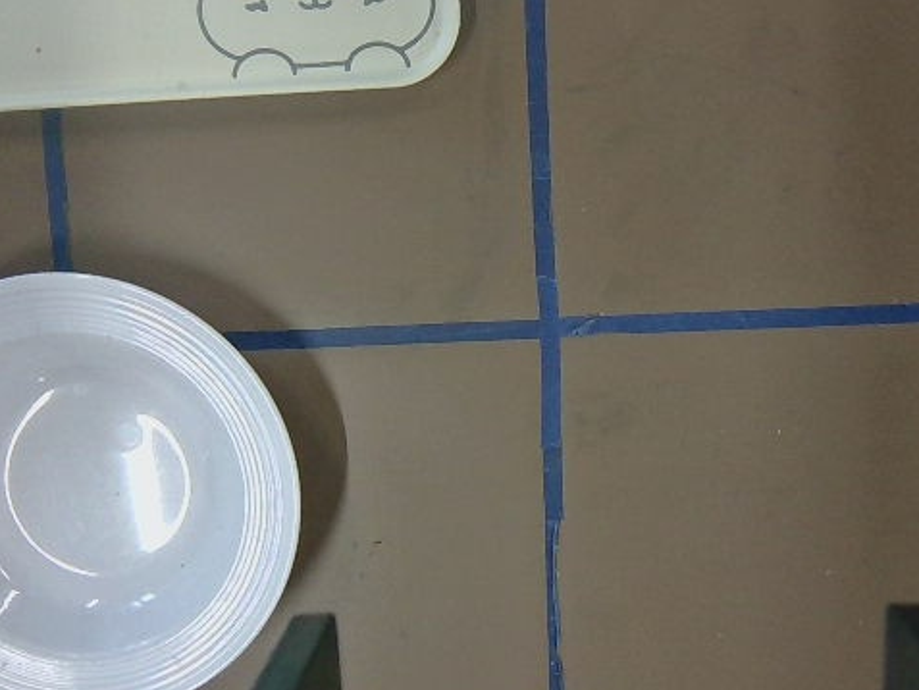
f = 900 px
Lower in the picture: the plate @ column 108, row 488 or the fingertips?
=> The fingertips
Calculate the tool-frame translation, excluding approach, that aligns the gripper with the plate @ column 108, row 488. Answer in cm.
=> Left: 23.7 cm, down: 7.1 cm
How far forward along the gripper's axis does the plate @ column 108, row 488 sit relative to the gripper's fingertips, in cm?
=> 29.9 cm
